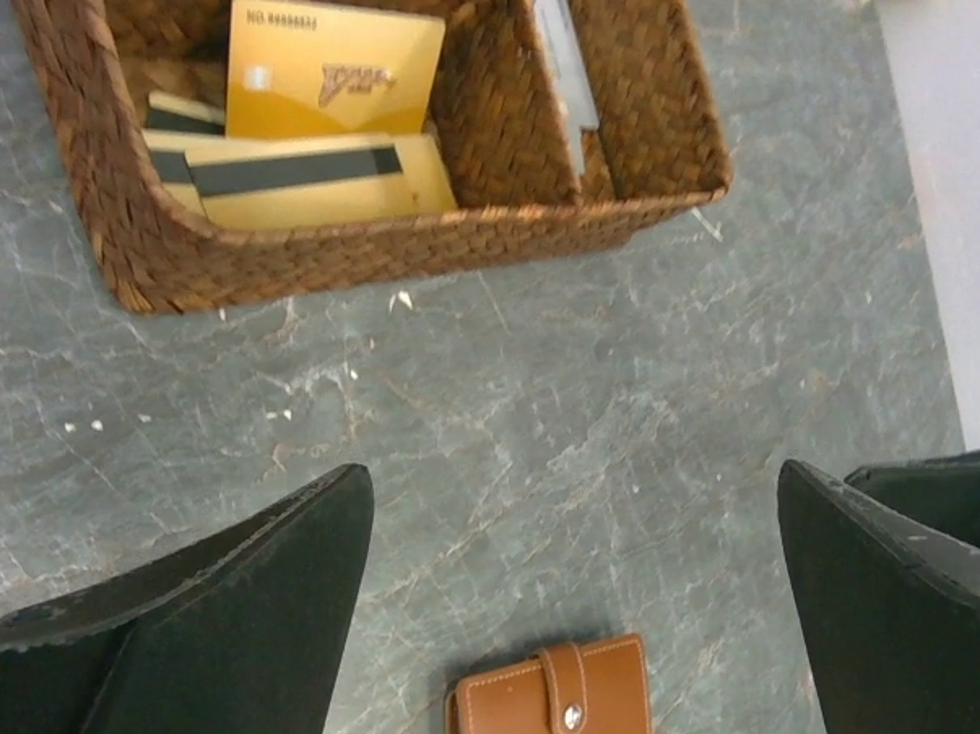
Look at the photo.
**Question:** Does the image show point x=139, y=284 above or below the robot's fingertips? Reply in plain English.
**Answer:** Point x=139, y=284 appears above the robot's fingertips in the image.

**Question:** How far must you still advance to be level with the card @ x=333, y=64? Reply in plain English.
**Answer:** The axial distance from the jaws to the card @ x=333, y=64 is 185 mm.

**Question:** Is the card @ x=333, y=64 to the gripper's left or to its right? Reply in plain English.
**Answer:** The card @ x=333, y=64 lies to the gripper's left.

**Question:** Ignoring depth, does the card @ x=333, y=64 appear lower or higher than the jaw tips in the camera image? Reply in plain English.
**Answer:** In the camera image, the card @ x=333, y=64 appears higher than the jaw tips.

